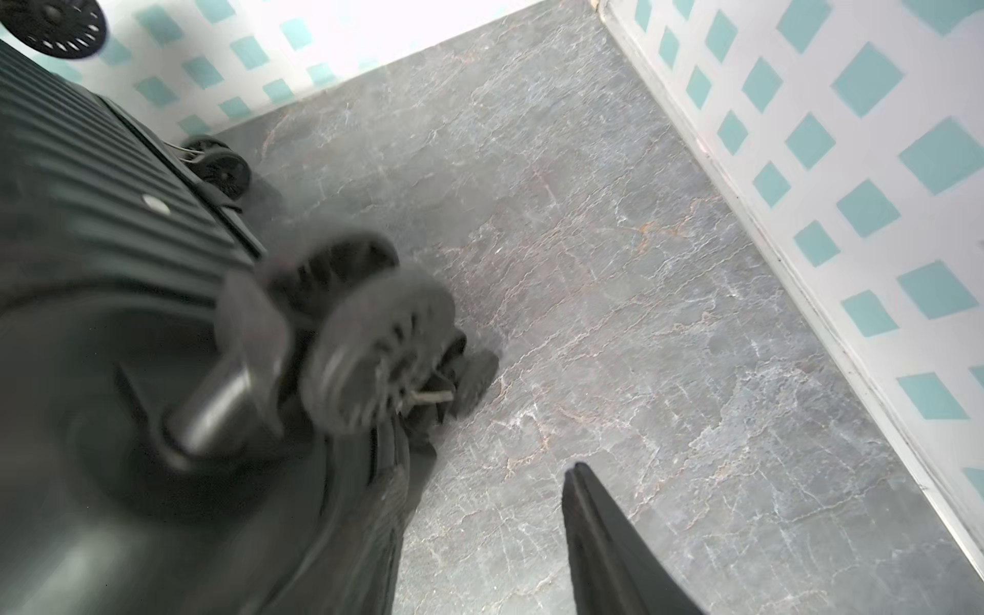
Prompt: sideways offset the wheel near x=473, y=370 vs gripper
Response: 1.1 centimeters to the left, roughly.

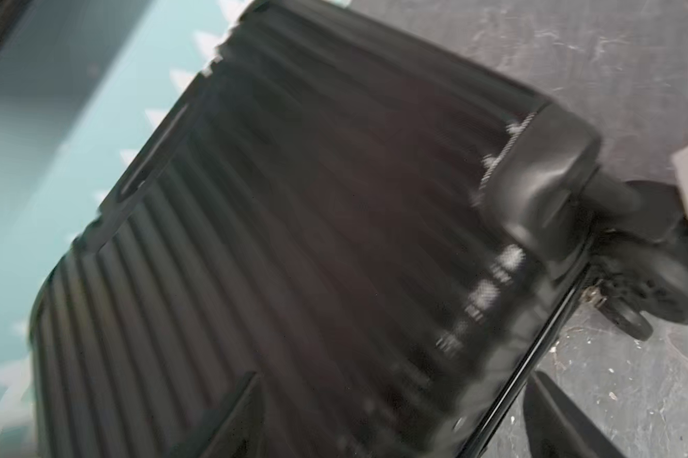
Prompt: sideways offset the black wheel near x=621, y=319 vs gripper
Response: 20.2 centimeters to the right, roughly.

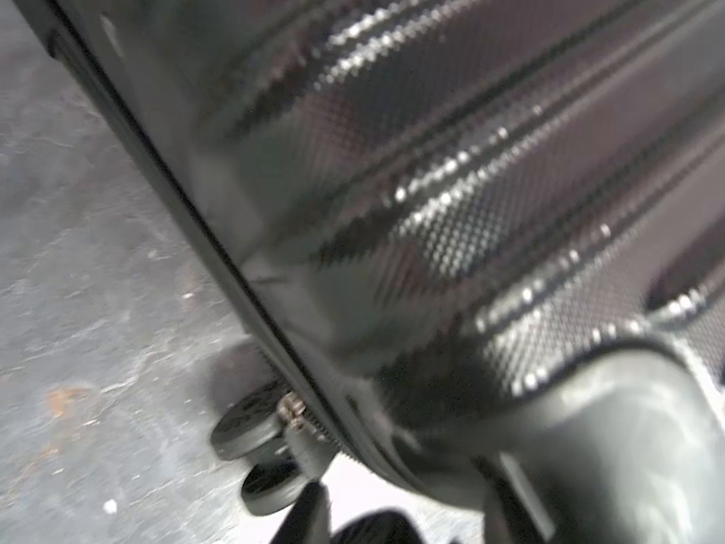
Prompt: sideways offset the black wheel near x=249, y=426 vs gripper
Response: 7.6 centimeters to the left, roughly.

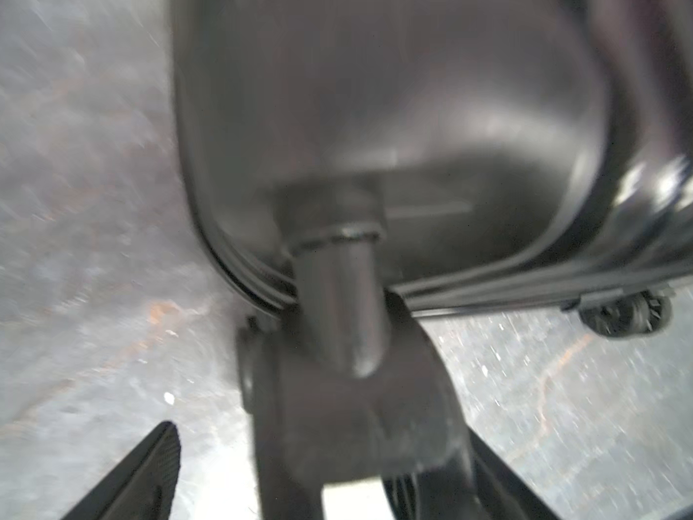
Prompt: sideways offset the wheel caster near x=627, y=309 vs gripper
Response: 28.7 centimeters to the right, roughly.

